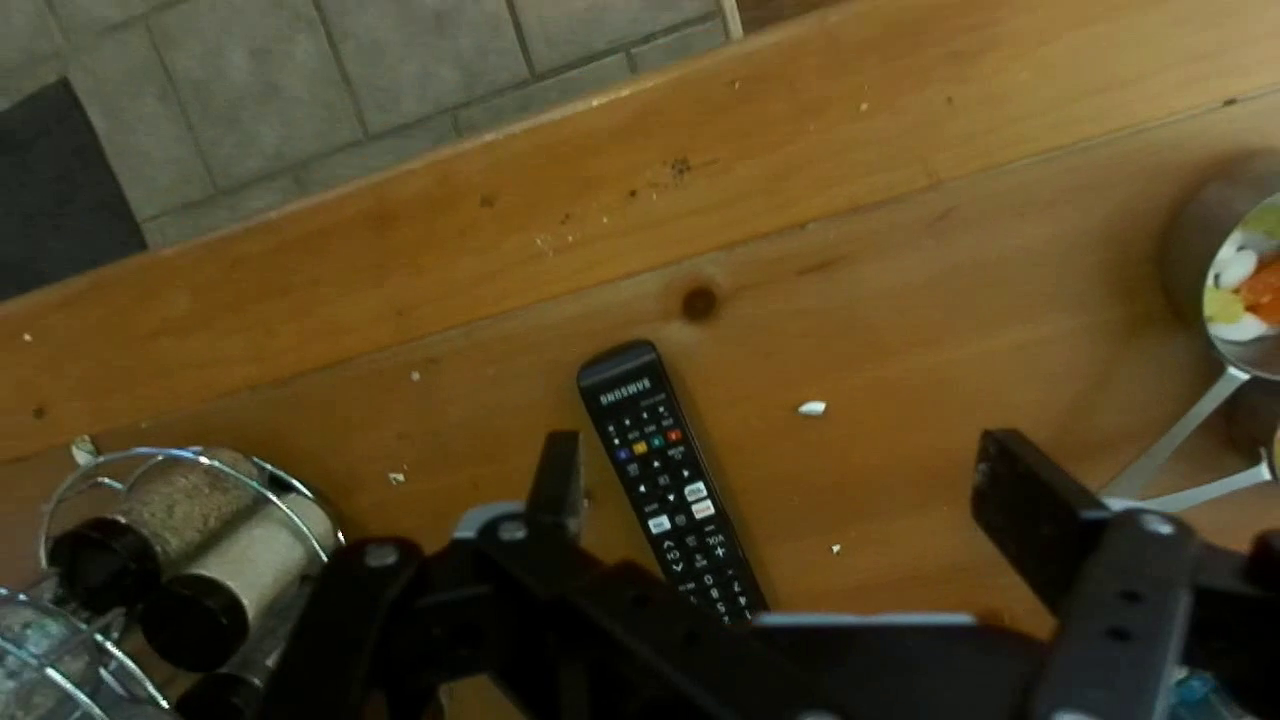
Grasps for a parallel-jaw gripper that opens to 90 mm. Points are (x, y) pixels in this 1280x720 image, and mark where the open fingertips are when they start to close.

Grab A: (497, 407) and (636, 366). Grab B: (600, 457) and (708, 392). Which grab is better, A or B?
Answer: B

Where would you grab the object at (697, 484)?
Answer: [[619, 494], [734, 454]]

